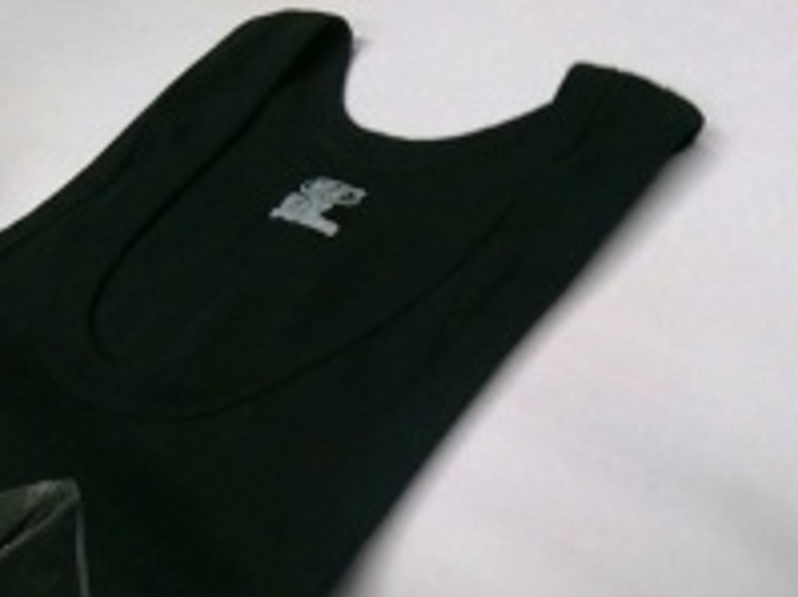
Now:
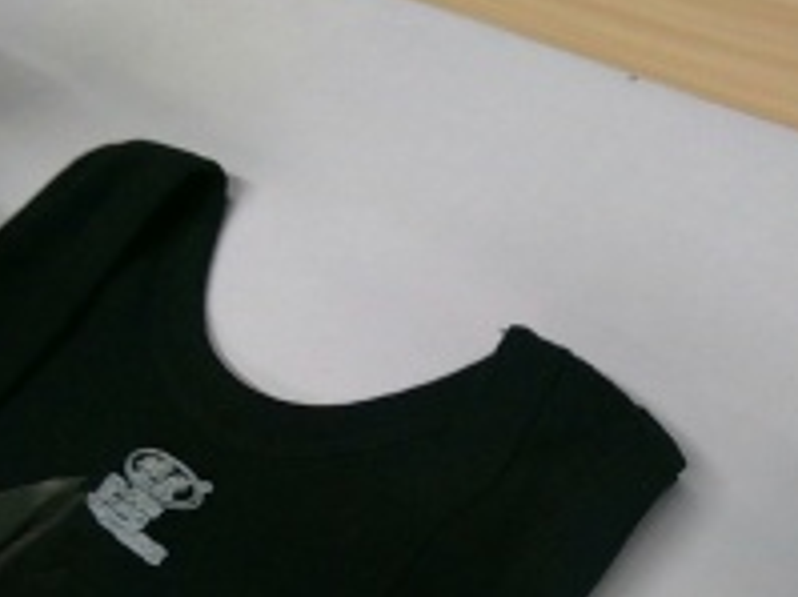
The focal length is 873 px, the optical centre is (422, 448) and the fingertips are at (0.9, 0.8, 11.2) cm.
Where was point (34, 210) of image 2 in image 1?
[207, 60]
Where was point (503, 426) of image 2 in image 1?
[570, 123]
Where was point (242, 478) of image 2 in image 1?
[385, 186]
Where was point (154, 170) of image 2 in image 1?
[296, 27]
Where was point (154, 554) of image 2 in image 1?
[329, 229]
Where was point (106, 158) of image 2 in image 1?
[256, 25]
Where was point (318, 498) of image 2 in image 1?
[444, 184]
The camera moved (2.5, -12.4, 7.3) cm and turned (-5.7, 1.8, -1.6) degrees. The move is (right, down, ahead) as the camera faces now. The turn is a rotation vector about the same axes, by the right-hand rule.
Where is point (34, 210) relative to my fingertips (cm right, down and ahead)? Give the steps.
In image 1: (207, 60)
Lens distortion: small
Without the rotation = (207, 60) rotated by (5.7, -1.8, 1.6) degrees = (178, -60)
Disparity in y = -60 - 210 = -270 px
Pixels from centre = -60 - 448 = -508 px
Depth = (focal length × move down - pixels from centre × move ahead) / disparity = (873 × (-12.4) - (-508) × 7.3) / (-270) = (-10825.2 - (-3708.4)) / (-270) = -7116.8 / (-270) = 26.4 cm
Right of the camera = (x - centre x) × depth / focal length = (34 - 422) × 26.4 / 873 = -11.7 cm
Down from the camera = (y - centre y) × depth / focal length = (210 - 448) × 26.4 / 873 = -7.2 cm
Offset = (right, down, depth) - fingertips = (-11.7, -7.2, 26.4) - (0.9, 0.8, 11.2) = (-12.6, -8.0, 15.2) cm
If I closed now, would that point be between the fingertips? no
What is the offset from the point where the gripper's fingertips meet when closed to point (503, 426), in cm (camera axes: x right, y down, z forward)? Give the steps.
In image 1: (570, 123)
Lens distortion: small
Without the rotation = (570, 123) rotated by (5.7, -1.8, 1.6) degrees = (558, 26)
Disparity in y = 26 - 426 = -400 px
Pixels from centre = 26 - 448 = -422 px
Depth = (focal length × move down - pixels from centre × move ahead) / disparity = (873 × (-12.4) - (-422) × 7.3) / (-400) = (-10825.2 - (-3080.6)) / (-400) = -7744.6 / (-400) = 19.4 cm
Right of the camera = (x - centre x) × depth / focal length = (503 - 422) × 19.4 / 873 = 1.8 cm
Down from the camera = (y - centre y) × depth / focal length = (426 - 448) × 19.4 / 873 = -0.5 cm
Offset = (right, down, depth) - fingertips = (1.8, -0.5, 19.4) - (0.9, 0.8, 11.2) = (0.9, -1.3, 8.2) cm
If I closed now, would that point be between the fingertips? no
